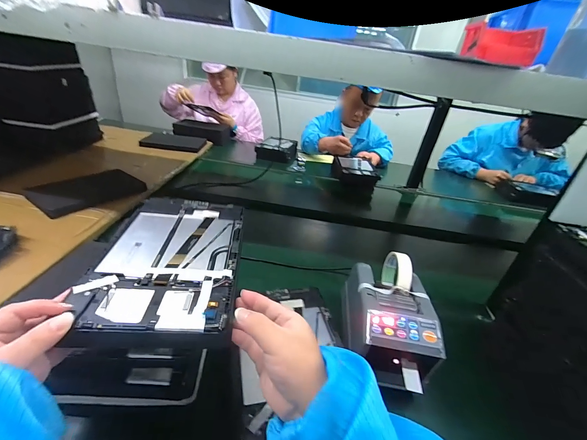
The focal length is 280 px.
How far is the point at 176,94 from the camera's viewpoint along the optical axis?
130.5 centimetres

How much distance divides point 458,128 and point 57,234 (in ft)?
5.775

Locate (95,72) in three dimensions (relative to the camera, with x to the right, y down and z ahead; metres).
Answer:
(-1.443, -1.077, 2.040)

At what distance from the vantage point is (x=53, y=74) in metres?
0.941

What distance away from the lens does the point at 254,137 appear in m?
1.632

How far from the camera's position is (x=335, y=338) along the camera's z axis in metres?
0.414

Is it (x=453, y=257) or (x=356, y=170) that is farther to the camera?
(x=453, y=257)

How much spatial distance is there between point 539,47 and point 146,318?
2.504 feet

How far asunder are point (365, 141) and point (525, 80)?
42.65 inches

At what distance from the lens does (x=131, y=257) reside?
31.7cm

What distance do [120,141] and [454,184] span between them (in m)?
1.695

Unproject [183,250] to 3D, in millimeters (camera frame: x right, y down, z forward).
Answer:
(-134, 37, 344)

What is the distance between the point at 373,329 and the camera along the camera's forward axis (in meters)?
0.382

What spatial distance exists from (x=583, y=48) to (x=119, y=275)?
79.3 centimetres

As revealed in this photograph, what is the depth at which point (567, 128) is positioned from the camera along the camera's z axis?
1.296m

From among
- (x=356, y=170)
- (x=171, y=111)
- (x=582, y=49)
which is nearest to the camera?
(x=582, y=49)

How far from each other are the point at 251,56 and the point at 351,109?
1.045 m

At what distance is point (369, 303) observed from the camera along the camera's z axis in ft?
1.346

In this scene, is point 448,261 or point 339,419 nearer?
point 339,419

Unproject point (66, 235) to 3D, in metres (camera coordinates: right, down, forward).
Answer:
(-0.493, 0.033, 0.610)

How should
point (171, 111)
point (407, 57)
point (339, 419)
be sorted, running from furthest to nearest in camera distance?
1. point (171, 111)
2. point (407, 57)
3. point (339, 419)

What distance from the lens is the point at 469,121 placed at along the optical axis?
148.2 centimetres

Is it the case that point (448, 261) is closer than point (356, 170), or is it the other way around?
point (356, 170)
